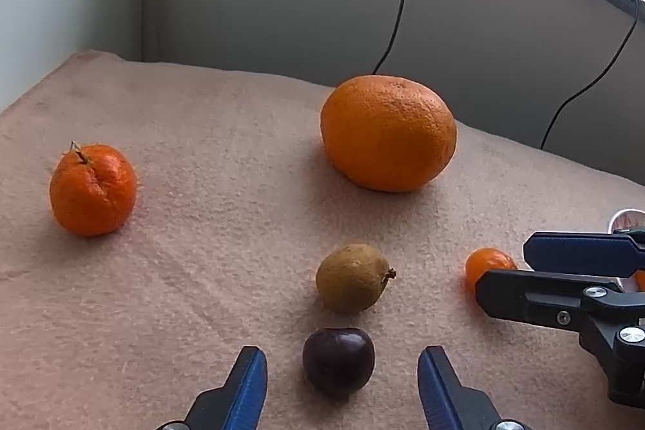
Operator: If the dark cherry at (337, 359) is struck on the side facing away from the small orange fruit at (94, 178), which way does it get knocked from the camera's view, left or right?
Robot: Left.
Operator: Would it be a mistake to say the dark cherry at (337, 359) is bigger than the large orange at (388, 132)?
Robot: Yes.
Operator: If the large orange at (388, 132) were set centered on the dark cherry at (337, 359), would some of the dark cherry at (337, 359) still show around it when seen from above?
Robot: No.
Operator: After rotating the image 360 degrees, is the small orange fruit at (94, 178) on the right or left of the dark cherry at (337, 359)?
Robot: Left.
Operator: Working up from the photo's lower edge, would the large orange at (388, 132) be met later than the dark cherry at (337, 359)?
Robot: Yes.
